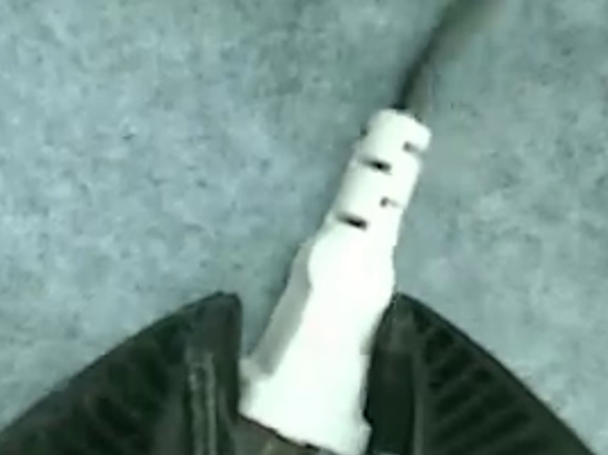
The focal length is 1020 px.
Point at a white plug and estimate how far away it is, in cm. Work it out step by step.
Position in the image: (304, 376)
Opposite edges: (297, 442), (359, 141)
Span in pixels = sqrt((359 - 297)**2 + (442 - 141)**2) = 307 px
Real span ~ 3.6 cm
Distance from the camera = focal length * real span / span in pixels = 1020 * 3.6 / 307 = 12.0 cm
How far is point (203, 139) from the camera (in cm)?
12.6
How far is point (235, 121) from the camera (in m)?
0.126
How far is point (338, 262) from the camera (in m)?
0.117
